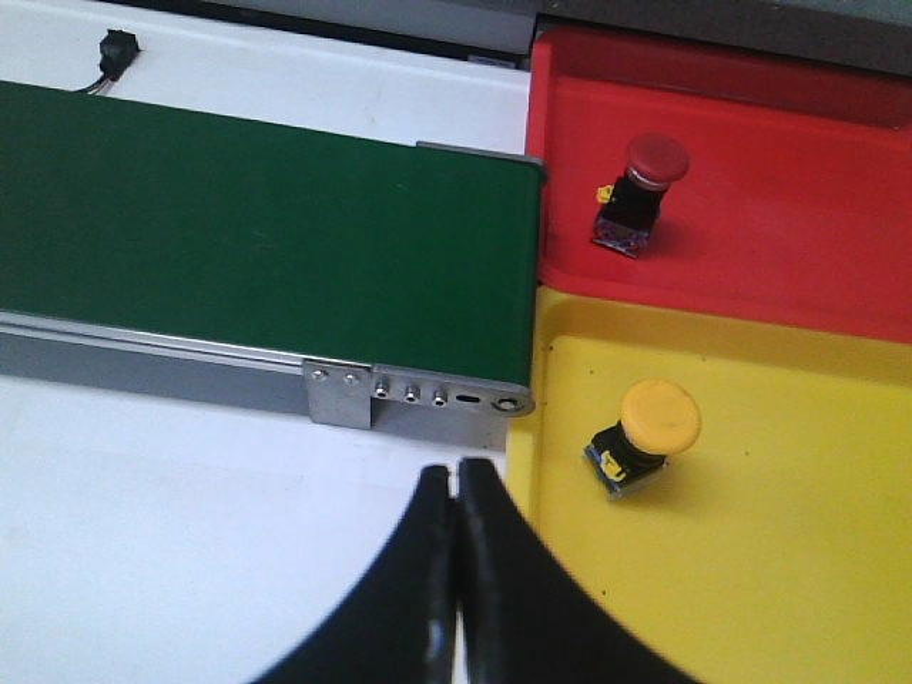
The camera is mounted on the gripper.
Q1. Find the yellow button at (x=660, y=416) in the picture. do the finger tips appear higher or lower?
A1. In the picture, the finger tips appear lower than the yellow button at (x=660, y=416).

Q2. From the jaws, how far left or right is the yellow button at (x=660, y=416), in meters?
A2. 0.093 meters right to line up with the yellow button at (x=660, y=416).

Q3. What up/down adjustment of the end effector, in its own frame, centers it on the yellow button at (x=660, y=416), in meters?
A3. The up/down move of the end effector in its own frame that lines it up with the yellow button at (x=660, y=416) is 0.084 meters down.

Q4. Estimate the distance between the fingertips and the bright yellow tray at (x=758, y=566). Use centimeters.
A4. 31.2 centimeters from the fingertips.

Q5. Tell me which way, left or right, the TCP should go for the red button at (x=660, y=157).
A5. Right for the red button at (x=660, y=157).

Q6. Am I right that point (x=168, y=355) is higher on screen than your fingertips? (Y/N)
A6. Y.

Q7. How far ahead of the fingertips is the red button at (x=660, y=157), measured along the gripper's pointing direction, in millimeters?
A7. 324 millimeters from the fingertips.

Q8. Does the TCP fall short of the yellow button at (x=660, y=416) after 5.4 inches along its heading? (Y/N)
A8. Y

